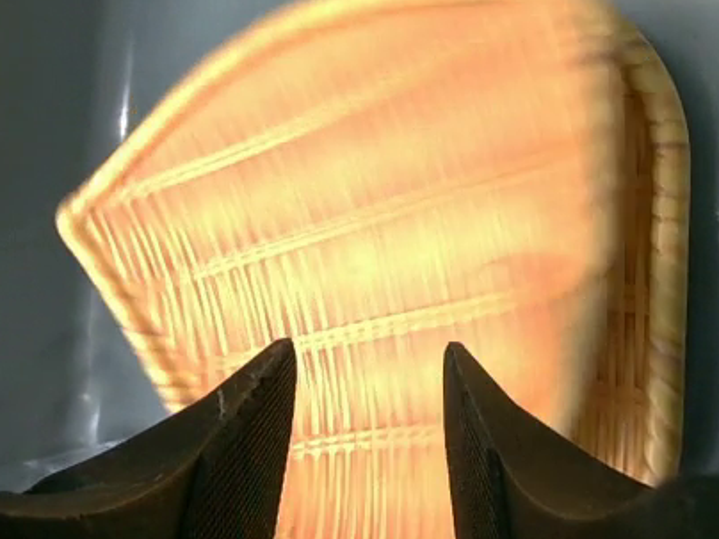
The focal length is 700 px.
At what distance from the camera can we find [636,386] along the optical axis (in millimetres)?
203

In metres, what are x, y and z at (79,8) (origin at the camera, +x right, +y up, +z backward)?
(-0.132, 0.123, -0.333)

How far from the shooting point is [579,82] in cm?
18.1

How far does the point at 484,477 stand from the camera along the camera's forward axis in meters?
0.08

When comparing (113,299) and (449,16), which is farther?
(113,299)

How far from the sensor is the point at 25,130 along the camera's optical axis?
0.33 metres

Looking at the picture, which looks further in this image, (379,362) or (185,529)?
(379,362)

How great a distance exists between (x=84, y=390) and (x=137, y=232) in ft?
0.53

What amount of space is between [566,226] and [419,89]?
6.2 centimetres

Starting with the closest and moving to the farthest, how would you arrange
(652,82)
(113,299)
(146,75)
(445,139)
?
(652,82) → (445,139) → (113,299) → (146,75)

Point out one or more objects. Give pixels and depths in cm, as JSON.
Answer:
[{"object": "fan plate", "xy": [362, 200], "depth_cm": 23.3}]

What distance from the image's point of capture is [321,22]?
0.23m

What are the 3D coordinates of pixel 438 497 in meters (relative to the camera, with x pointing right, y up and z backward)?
(0.026, -0.074, -0.227)

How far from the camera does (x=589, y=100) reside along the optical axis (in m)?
0.18

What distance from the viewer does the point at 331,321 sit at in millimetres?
244

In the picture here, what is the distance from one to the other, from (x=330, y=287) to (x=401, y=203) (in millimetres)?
40

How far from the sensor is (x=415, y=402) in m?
0.23

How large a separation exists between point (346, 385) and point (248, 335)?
46 millimetres
